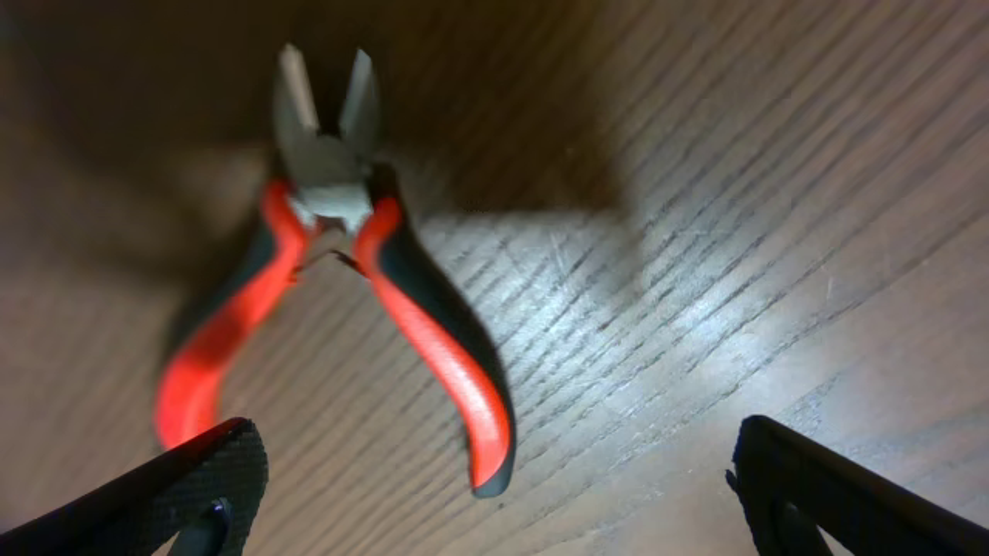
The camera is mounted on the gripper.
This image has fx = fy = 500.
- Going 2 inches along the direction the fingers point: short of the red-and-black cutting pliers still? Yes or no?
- No
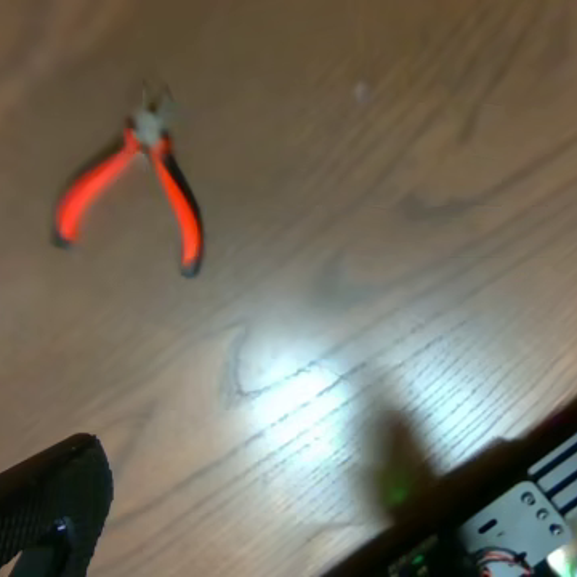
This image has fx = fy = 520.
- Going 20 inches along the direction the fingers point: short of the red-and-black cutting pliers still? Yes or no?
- No
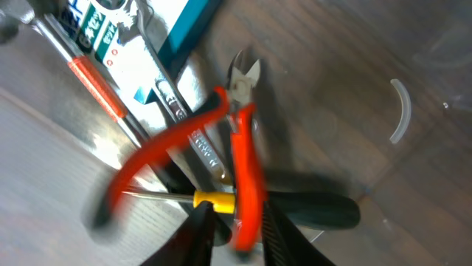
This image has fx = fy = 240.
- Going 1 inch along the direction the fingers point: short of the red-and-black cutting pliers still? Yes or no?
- Yes
